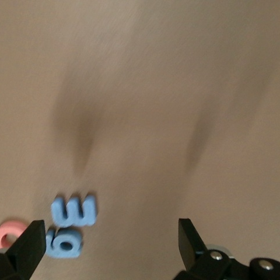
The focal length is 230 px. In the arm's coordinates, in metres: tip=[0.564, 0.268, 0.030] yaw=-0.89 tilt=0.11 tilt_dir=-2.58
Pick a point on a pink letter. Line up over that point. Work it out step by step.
Pink letter: at (7, 231)
Spot straight below the gripper: (114, 200)
Error right in the picture ≈ -0.093 m
Error up in the picture ≈ -0.024 m
Picture right, in the arm's axes = (cos(yaw), sin(yaw)) = (cos(-0.89), sin(-0.89)) = (0.629, -0.777)
Picture up, in the arm's axes = (-sin(yaw), cos(yaw)) = (0.777, 0.629)
Move = error right × picture right + error up × picture up = -0.093 × (0.629, -0.777) + (-0.024) × (0.777, 0.629) = (-0.077, 0.057) m
Target = tip + move = (0.564, 0.268) + (-0.077, 0.057) = (0.487, 0.325) m
Distance to move = √((-0.077)² + 0.057²) = 0.096 m
Lined up already (within 0.02 m)? 0.096 ≥ 0.02, so no
